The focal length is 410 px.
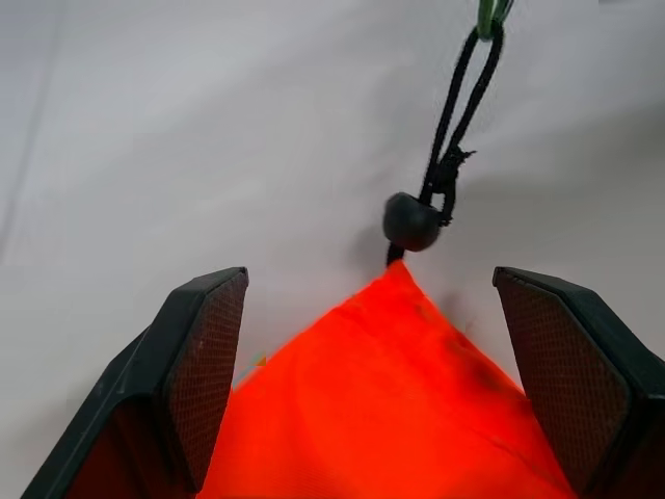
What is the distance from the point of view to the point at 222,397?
0.265ft

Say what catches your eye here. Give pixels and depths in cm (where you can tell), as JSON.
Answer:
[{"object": "black cord", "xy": [467, 116]}, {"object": "small dark toggle", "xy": [413, 220], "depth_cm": 11.6}]

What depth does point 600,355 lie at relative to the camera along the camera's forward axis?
63 millimetres

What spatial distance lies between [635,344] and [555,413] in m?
0.020

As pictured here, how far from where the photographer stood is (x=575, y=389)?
69mm

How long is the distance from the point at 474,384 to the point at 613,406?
45 mm

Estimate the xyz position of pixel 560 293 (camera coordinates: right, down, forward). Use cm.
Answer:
(4.3, 0.8, 7.6)

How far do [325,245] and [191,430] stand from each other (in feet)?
0.301

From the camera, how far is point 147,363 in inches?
2.38

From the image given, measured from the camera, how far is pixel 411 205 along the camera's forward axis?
118 millimetres

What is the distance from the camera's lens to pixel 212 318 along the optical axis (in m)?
0.076

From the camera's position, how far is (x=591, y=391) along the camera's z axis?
65 mm

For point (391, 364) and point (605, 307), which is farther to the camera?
point (391, 364)

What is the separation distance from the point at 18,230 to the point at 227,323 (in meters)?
0.187

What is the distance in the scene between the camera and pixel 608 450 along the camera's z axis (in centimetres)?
6.1

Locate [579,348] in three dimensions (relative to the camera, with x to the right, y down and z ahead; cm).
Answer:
(4.1, 1.6, 6.8)

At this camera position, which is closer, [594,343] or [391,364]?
[594,343]

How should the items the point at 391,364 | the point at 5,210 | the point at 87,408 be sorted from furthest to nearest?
the point at 5,210, the point at 391,364, the point at 87,408
